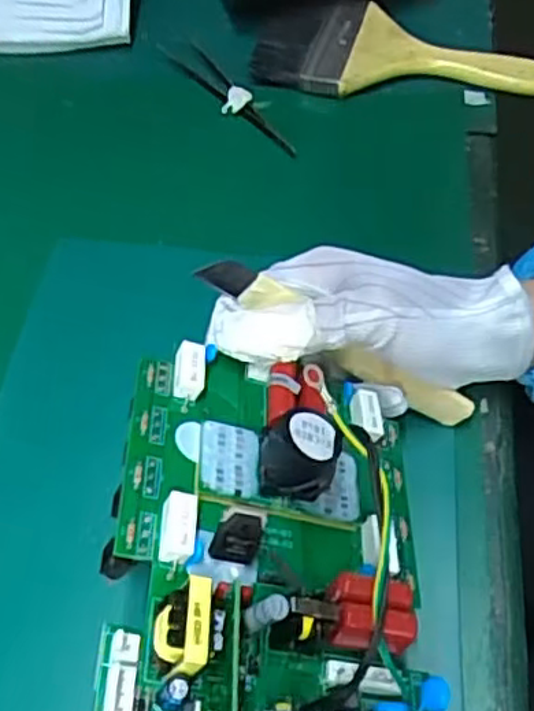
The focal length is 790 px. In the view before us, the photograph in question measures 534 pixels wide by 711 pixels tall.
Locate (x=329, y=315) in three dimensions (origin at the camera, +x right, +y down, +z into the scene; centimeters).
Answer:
(2.5, -1.6, 31.6)

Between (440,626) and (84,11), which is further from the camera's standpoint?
(84,11)

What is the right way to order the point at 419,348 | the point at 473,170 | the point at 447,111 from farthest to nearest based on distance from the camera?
1. the point at 447,111
2. the point at 473,170
3. the point at 419,348

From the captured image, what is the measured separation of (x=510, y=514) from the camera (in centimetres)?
35.6

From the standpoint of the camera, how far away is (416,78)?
0.509m

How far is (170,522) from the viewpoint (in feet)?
0.883

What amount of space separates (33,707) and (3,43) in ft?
1.364

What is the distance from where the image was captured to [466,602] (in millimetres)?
326

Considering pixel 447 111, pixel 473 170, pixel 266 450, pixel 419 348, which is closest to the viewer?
pixel 266 450

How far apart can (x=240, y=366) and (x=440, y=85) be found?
0.944 feet

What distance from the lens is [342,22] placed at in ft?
1.715

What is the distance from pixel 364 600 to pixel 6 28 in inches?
17.74

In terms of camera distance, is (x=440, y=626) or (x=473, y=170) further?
(x=473, y=170)

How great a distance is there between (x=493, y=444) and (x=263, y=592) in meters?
0.150

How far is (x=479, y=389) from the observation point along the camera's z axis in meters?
0.378

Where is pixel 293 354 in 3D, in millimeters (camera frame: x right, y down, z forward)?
(11, -1, 318)

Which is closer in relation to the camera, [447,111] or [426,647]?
[426,647]

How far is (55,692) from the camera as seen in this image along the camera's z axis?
1.140 ft

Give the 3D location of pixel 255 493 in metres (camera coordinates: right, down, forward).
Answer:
(-0.004, 0.050, 0.292)

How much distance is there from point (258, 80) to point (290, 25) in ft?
0.165

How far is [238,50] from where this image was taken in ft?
1.720

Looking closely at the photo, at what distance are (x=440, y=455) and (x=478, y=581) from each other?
0.057 meters

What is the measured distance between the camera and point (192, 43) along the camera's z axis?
526 mm
